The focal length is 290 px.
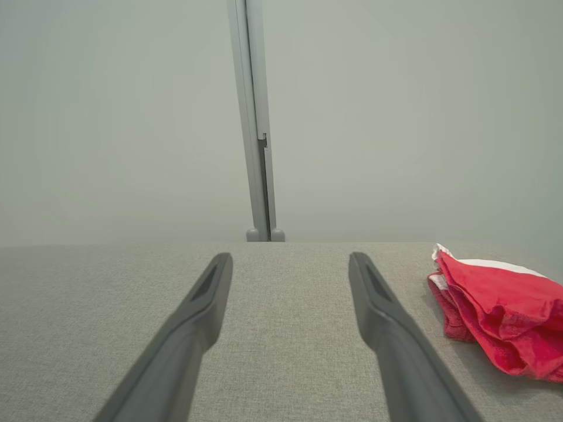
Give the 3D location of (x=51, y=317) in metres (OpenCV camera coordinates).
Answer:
(-0.273, 0.126, 0.332)

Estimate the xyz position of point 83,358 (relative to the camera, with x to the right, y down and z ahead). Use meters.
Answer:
(-0.196, 0.146, 0.274)

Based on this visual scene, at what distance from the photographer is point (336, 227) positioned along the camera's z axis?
810 millimetres

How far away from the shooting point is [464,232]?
774 mm

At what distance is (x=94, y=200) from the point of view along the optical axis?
33.67 inches

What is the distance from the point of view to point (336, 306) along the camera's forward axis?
324 millimetres

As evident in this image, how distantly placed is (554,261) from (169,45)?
3.750ft

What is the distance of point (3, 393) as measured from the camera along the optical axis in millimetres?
242

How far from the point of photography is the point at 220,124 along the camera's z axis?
2.420ft

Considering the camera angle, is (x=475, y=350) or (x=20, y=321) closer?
(x=475, y=350)

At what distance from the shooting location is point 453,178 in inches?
28.42

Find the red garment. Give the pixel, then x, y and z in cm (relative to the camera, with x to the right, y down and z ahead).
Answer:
(528, 316), at (19.9, 8.5, 21.9)

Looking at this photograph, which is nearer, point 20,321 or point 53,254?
point 20,321

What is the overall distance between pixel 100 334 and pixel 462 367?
36.3cm

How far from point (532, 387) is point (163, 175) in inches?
32.52

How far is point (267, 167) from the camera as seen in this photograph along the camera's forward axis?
2.519 feet

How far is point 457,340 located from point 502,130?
1.988ft

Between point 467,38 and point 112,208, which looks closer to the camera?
point 467,38
